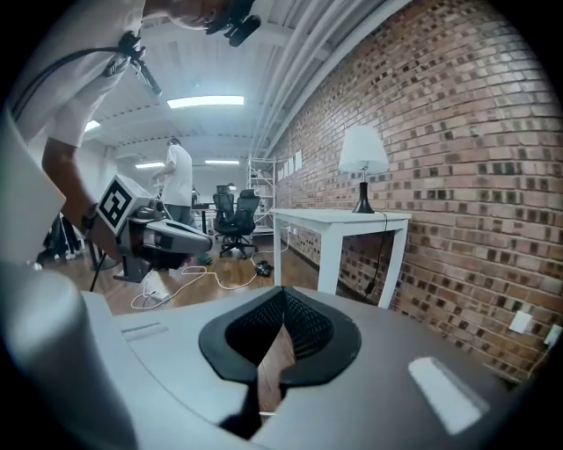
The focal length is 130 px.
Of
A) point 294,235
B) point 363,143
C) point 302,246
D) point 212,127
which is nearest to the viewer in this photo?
point 363,143

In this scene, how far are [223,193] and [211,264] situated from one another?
1616 mm

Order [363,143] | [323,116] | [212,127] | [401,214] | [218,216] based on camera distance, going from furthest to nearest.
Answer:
1. [212,127]
2. [218,216]
3. [323,116]
4. [401,214]
5. [363,143]

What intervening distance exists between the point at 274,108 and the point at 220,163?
3311 millimetres

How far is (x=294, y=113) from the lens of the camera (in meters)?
1.965

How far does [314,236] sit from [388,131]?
1289mm

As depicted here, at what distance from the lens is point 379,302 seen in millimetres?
661

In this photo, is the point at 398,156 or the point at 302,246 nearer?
the point at 398,156

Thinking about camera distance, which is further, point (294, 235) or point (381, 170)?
point (294, 235)

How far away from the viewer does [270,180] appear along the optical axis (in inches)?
127.60

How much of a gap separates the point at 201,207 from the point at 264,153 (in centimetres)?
329.3

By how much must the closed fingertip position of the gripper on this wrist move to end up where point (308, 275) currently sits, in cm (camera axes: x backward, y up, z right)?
(-135.1, -55.8, 29.4)

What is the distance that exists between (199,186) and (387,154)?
6.133 metres

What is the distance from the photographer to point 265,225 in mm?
3908

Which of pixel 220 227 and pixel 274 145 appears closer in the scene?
pixel 220 227

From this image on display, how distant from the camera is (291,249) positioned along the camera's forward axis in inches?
90.93

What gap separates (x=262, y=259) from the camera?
6.315ft

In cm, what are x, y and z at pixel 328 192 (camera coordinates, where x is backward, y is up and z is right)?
(-132.2, 30.8, 46.8)

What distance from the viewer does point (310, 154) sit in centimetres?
161.4

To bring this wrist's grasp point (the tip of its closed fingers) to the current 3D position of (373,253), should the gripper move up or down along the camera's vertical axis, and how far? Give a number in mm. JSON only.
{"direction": "down", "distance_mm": 171}

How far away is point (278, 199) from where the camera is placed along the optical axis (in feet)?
9.732

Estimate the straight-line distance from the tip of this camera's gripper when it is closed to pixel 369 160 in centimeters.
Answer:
51.2

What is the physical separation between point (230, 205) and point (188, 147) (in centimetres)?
353.4

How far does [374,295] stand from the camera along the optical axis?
80.2 cm

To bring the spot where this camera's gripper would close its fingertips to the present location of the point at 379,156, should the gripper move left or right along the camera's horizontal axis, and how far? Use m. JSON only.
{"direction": "right", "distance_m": 0.361}

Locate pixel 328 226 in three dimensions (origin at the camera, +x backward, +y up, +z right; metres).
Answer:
(-0.413, -0.012, 0.145)

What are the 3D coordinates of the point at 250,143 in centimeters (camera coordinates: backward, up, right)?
(-408.9, 269.7, -112.9)
